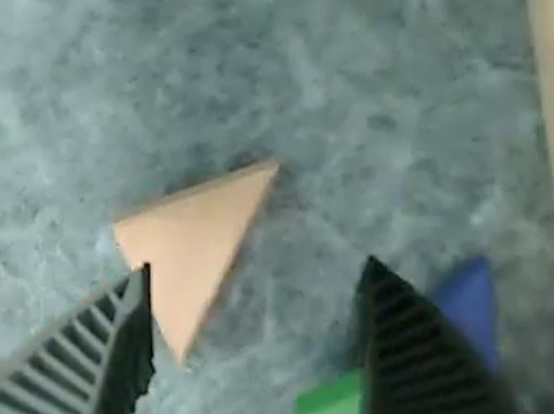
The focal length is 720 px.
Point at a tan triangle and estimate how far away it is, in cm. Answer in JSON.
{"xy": [194, 243], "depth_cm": 14.5}
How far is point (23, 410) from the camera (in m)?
0.091
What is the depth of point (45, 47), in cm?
14.2
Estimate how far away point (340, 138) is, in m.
0.145
